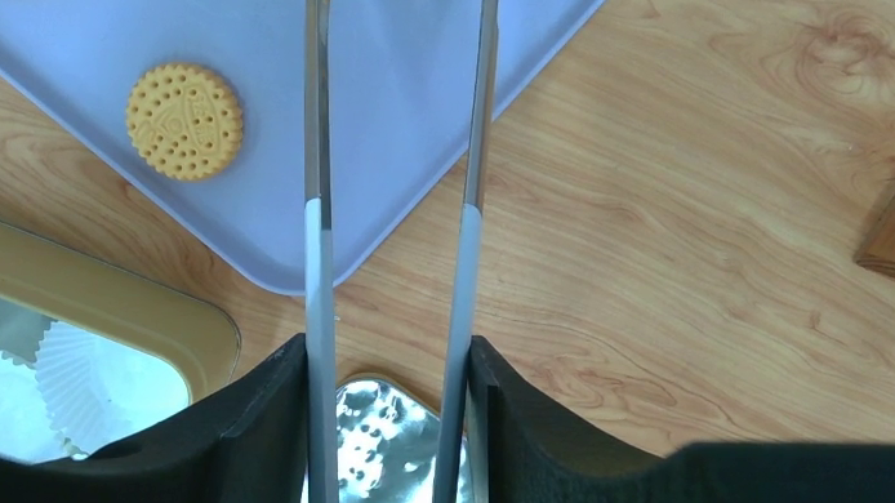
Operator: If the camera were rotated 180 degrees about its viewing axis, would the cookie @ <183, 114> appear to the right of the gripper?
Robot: yes
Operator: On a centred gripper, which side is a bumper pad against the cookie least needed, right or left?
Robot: right
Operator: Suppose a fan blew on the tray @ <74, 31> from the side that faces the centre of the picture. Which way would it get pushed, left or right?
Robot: left
